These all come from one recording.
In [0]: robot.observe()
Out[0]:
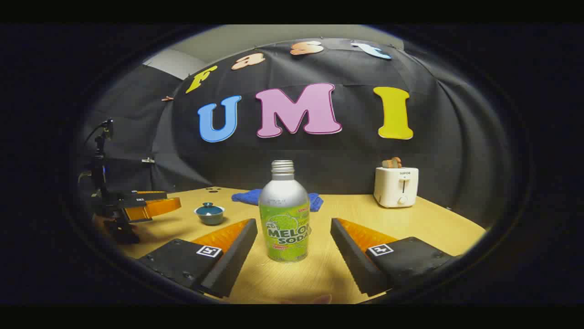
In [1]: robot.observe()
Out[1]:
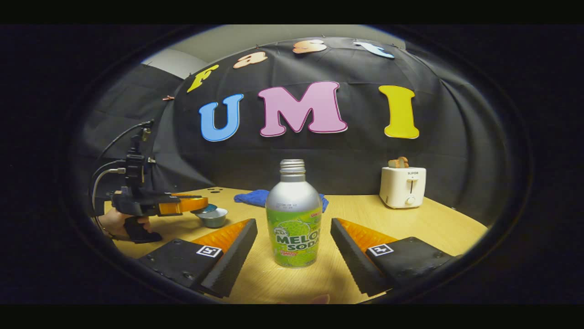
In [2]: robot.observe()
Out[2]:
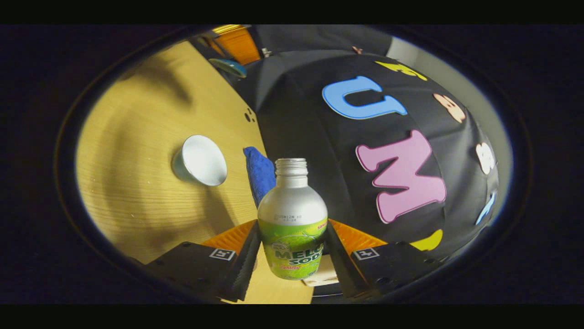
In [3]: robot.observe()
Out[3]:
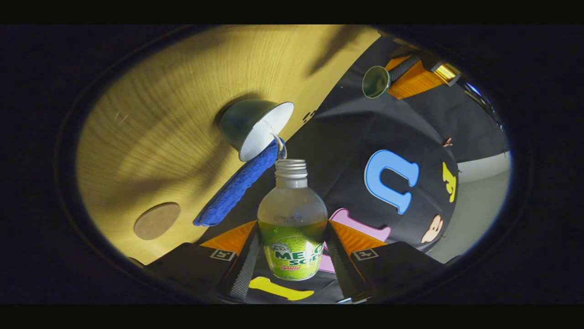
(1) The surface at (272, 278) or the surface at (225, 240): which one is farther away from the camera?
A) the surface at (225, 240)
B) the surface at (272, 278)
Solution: B) the surface at (272, 278)
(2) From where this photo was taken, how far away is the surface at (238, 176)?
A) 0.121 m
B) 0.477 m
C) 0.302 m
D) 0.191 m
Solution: C) 0.302 m
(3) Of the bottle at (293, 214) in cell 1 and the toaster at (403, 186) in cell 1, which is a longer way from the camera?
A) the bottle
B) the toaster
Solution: B) the toaster
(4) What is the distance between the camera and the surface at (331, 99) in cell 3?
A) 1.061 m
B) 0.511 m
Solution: B) 0.511 m
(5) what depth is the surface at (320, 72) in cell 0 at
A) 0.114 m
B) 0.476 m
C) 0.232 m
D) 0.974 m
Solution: B) 0.476 m
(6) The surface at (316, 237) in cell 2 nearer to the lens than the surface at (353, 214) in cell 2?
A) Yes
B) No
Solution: A) Yes
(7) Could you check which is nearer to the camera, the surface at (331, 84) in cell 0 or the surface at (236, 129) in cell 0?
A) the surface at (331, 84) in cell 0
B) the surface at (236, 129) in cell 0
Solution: A) the surface at (331, 84) in cell 0
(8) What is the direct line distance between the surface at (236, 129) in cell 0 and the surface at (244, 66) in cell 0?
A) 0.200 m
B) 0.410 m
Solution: B) 0.410 m
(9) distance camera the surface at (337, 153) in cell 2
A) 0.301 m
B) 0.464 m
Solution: B) 0.464 m
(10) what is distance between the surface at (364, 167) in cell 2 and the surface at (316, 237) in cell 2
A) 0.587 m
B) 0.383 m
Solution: B) 0.383 m
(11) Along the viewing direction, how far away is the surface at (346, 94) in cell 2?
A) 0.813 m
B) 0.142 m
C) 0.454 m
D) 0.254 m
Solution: C) 0.454 m
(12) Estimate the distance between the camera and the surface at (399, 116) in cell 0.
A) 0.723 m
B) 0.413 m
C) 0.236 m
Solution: B) 0.413 m
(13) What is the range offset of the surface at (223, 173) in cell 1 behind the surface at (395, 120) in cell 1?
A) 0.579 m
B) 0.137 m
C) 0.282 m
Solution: C) 0.282 m
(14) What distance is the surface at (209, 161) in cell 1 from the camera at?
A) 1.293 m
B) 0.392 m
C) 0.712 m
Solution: C) 0.712 m
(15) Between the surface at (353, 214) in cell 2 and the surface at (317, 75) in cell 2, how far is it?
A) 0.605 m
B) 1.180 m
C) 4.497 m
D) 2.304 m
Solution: A) 0.605 m
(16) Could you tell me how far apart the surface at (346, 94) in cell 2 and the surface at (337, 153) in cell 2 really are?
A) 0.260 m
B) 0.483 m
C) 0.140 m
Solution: A) 0.260 m
